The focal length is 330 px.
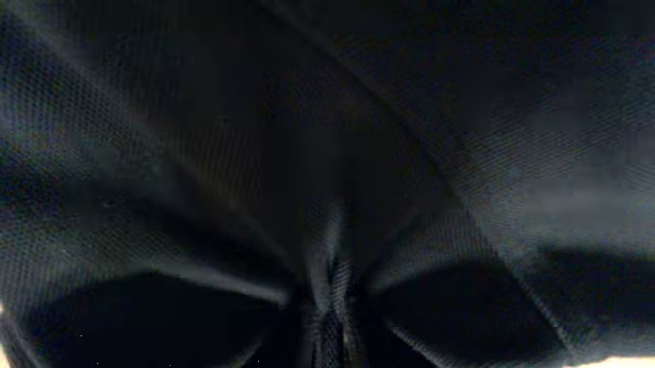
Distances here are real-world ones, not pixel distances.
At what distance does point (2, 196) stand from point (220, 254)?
0.173 ft

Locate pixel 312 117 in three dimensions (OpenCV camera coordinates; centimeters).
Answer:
(-0.4, -1.7, 8.3)

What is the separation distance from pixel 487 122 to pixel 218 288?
8.2 centimetres

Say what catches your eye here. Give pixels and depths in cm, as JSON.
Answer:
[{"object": "black cloth", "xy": [328, 153], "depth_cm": 8.5}, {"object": "ridge", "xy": [330, 306], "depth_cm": 8.3}]

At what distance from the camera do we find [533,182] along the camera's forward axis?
0.295 ft

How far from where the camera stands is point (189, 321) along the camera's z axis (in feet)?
0.294

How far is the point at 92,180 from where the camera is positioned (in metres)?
0.081

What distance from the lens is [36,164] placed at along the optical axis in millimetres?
78

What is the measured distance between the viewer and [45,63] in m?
0.074

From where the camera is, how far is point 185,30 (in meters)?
0.074

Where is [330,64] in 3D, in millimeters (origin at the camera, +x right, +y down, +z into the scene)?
(0, -29, 81)

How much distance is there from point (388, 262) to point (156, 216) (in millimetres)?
61

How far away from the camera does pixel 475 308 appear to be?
0.318 ft

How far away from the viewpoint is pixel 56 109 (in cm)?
7.6

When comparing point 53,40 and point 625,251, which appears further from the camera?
point 625,251

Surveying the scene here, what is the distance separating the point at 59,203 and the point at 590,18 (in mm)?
136
